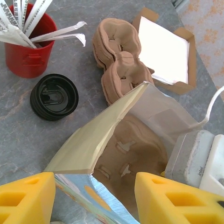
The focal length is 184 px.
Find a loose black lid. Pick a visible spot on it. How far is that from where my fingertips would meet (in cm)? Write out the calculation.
Where the fingertips would meet: at (94, 180), depth ≈ 9.4 cm
Loose black lid: at (53, 96), depth ≈ 37.7 cm
Forward = object depth − fingertip depth = 37.7 − 9.4 = 28.3 cm
Right of the fingertips ≈ -8.0 cm
Down from the fingertips ≈ -6.7 cm
Distance = √(forward² + right² + down²) = √(28.3² + (-8.0)² + (-6.7)²) = 30.2 cm
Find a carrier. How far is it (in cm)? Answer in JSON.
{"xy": [132, 149], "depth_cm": 25.3}
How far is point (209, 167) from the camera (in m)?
0.110
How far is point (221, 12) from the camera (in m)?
0.640
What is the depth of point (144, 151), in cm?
24.4
